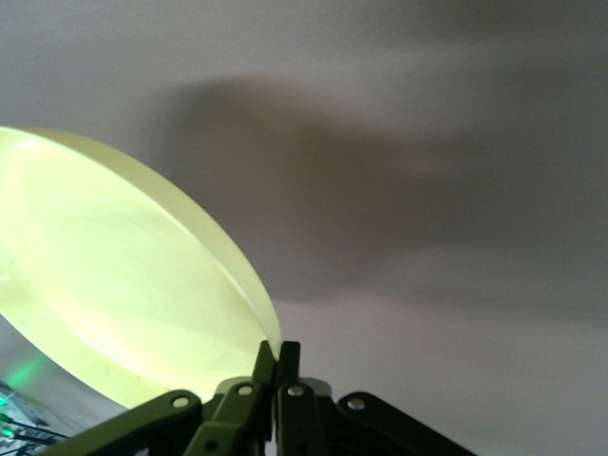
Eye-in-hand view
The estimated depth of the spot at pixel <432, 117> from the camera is 0.200 metres.
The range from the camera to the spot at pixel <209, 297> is 0.162 metres.
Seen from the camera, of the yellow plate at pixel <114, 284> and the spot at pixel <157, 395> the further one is the spot at pixel <157, 395>.
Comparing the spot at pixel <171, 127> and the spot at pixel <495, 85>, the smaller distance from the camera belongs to the spot at pixel <495, 85>.
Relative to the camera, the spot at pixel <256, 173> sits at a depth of 0.260 metres.
